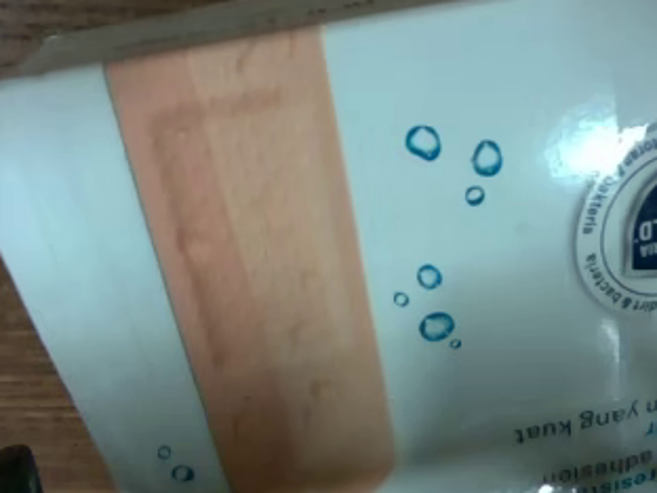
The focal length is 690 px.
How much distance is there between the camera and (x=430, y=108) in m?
0.06

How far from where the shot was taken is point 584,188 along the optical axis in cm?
6.6

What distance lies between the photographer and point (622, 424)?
0.08 m

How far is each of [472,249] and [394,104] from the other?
0.02 meters

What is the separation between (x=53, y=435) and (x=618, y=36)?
11.4 cm

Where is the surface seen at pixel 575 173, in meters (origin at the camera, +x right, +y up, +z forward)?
(0.025, 0.007, 0.066)

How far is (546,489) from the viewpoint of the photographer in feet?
0.27

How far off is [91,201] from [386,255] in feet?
0.10

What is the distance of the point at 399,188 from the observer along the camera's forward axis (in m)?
0.07

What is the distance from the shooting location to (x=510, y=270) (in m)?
0.07

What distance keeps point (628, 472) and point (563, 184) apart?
3.9 centimetres

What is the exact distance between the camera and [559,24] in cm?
6.1

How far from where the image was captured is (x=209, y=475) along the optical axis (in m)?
0.08

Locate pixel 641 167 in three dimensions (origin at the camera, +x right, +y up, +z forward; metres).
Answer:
(0.031, 0.008, 0.066)

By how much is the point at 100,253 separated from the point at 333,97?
2.8cm

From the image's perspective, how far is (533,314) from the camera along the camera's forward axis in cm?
7.2

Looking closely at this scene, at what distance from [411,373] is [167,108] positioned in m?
0.04

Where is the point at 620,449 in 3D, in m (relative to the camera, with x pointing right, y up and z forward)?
(0.035, -0.024, 0.079)
